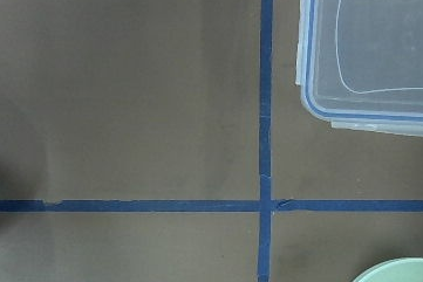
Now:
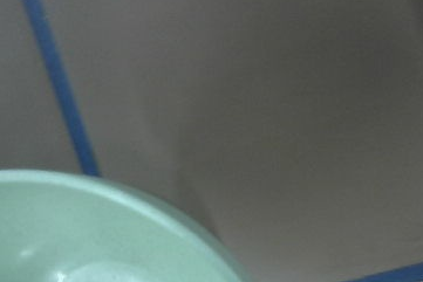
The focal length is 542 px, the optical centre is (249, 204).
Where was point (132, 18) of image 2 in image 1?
out of view
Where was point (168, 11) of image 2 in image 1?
[55, 0]
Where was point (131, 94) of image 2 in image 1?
[16, 43]
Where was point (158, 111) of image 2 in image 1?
[31, 59]
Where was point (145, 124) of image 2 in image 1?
[20, 64]
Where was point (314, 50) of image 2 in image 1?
[138, 55]
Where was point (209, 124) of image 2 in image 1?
[61, 77]
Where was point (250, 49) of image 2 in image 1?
[100, 41]
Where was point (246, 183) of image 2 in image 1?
[75, 121]
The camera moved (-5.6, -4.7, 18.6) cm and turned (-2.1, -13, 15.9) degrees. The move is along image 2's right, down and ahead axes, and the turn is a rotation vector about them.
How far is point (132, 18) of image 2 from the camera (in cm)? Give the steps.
Same point in image 1: out of view, so can't triangulate
Estimated depth ≈ 28.4 cm
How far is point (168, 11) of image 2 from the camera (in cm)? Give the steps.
Same point in image 1: (55, 0)
Lens distortion: small
Corrected for the turn = (55, 0) rotated by (2.1, 13, -15.9) degrees = (135, 33)
Shift in x = 135 - 168 = -33 px
Pixels from centre = 135 - 249 = -114 px
Depth = (focal length · move right - pixels from centre · move ahead) / shift = (542 · (-5.6) - (-114) · 18.6) / (-33) = (-3035.2 - (-2120.4)) / (-33) = -914.8 / (-33) = 27.7 cm
